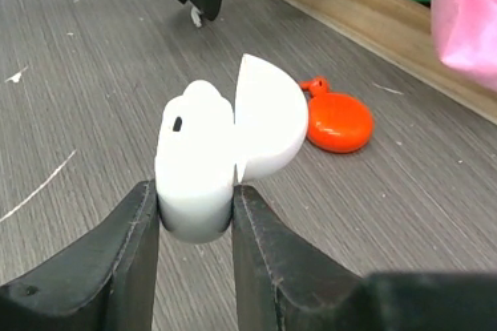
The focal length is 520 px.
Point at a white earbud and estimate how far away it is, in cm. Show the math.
Pixel: (214, 146)
Edges: (160, 206), (284, 73)
Span in the image = √((284 − 160)² + (206 − 73)²) = 182 px
True span ≈ 4.8 cm
Distance from the camera = focal length × true span ÷ span in the image = 520 × 4.8 ÷ 182 = 13.7 cm
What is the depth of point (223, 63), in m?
0.429
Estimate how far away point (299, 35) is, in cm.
46.4
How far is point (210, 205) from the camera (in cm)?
12.9
